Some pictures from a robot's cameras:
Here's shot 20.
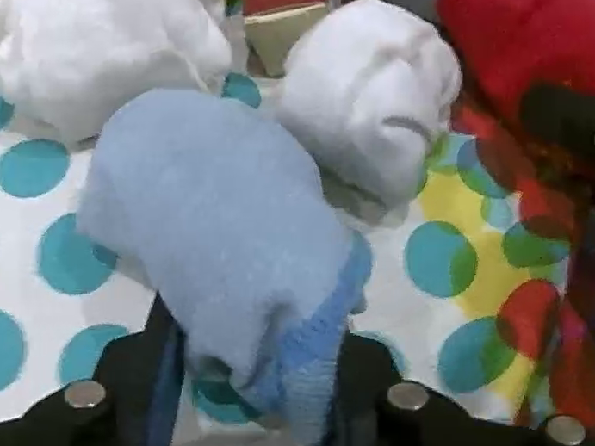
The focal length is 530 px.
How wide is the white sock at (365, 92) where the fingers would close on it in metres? Around 0.049 m across.
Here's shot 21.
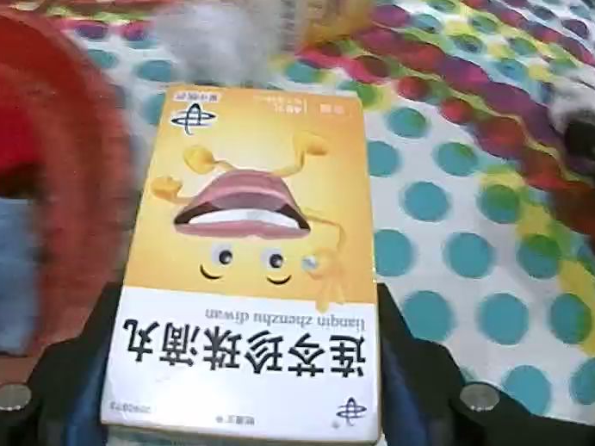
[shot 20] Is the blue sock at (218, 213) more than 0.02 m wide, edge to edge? Yes.
